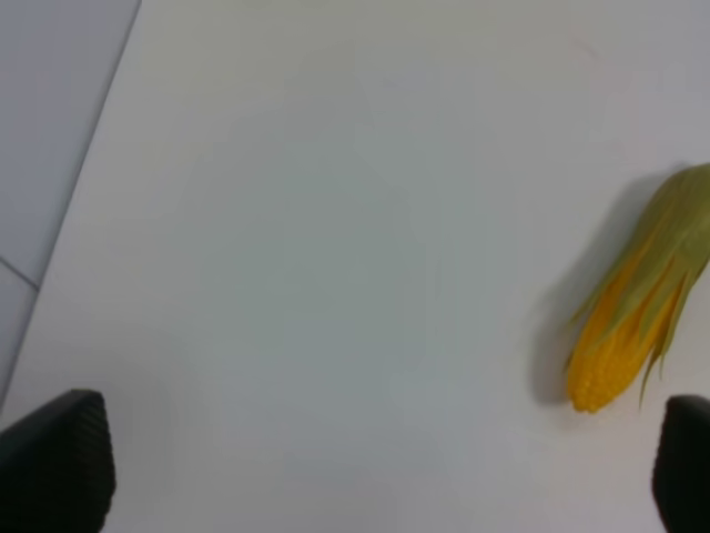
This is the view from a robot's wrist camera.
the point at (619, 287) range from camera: 16 inches
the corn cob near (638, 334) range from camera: 15 inches
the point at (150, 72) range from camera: 21 inches
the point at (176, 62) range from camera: 21 inches
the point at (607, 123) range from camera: 20 inches
